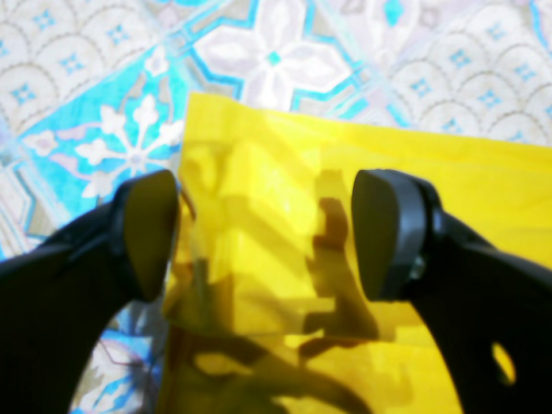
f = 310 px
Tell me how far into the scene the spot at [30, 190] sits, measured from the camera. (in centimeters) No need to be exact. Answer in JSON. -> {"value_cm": 16}
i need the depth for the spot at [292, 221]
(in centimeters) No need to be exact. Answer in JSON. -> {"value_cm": 16}
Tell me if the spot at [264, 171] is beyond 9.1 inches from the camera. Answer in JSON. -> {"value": false}
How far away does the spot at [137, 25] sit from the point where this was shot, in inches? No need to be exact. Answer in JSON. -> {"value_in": 7}
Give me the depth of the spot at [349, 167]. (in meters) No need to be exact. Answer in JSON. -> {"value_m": 0.16}
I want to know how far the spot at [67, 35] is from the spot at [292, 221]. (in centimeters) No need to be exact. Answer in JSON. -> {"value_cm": 16}
